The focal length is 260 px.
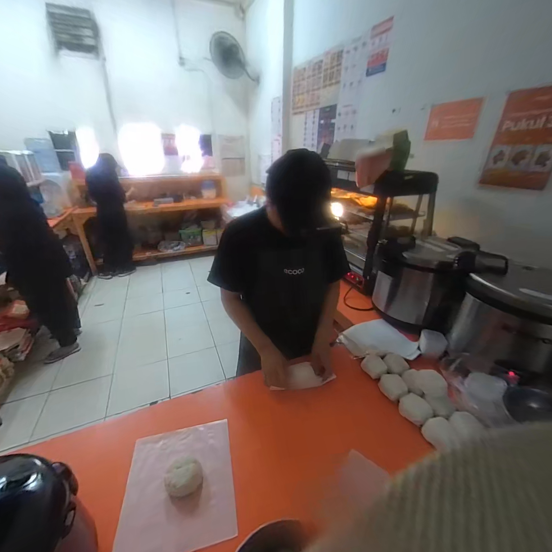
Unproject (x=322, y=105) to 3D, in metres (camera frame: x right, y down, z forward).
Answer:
(0.409, -1.496, 2.260)

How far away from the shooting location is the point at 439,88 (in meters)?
1.339

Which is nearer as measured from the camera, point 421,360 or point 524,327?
point 524,327

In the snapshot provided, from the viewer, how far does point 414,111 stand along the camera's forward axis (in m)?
1.495

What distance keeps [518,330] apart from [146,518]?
43.75 inches

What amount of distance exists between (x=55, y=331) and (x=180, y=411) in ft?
6.893

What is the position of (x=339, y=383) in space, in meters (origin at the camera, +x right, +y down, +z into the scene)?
(0.214, 0.358, 0.862)

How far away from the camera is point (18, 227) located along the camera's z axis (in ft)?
6.064

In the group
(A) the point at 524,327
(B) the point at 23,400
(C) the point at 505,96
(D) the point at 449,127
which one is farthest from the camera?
(B) the point at 23,400

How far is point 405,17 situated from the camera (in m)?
1.405

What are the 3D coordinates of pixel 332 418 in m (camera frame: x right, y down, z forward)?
(0.170, 0.430, 0.779)

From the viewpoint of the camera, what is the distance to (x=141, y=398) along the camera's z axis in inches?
74.54

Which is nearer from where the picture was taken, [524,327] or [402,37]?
[524,327]

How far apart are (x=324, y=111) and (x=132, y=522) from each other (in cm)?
274.8

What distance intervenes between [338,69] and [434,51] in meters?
0.850

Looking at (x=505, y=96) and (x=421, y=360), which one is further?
(x=505, y=96)

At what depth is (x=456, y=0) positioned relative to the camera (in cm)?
118.8

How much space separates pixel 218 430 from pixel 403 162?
125.5cm

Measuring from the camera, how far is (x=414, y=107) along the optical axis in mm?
1489

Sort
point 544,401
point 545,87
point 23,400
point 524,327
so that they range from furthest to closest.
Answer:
point 23,400 > point 545,87 > point 524,327 > point 544,401

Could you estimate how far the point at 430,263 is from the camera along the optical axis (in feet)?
3.486

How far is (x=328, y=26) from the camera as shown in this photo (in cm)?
193.6

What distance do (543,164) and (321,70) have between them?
1.872m
